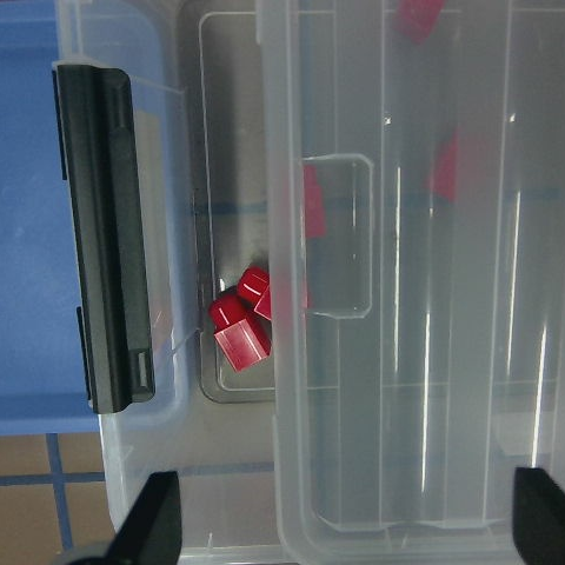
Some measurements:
- longest extent of the red block seen at <244, 341>: 6 centimetres
- the red block seen at <244, 341> width estimate: 4 centimetres
